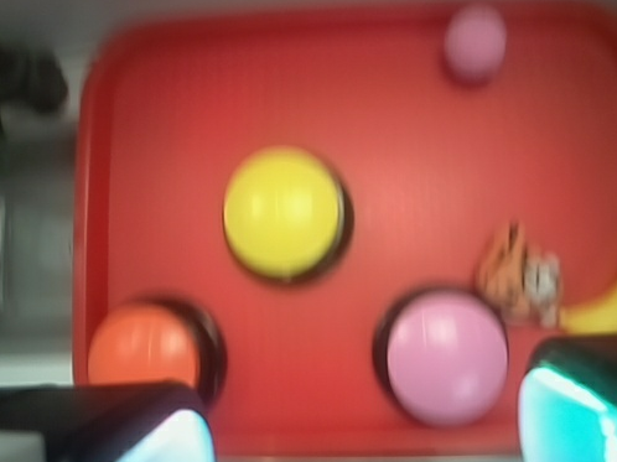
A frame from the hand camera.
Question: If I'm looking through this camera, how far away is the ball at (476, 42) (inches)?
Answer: 10.7 inches.

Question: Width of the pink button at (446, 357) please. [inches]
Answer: 2.8 inches.

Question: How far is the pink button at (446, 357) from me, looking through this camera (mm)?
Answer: 237 millimeters.

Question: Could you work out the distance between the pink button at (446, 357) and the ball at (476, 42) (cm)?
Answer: 20.8 centimeters.

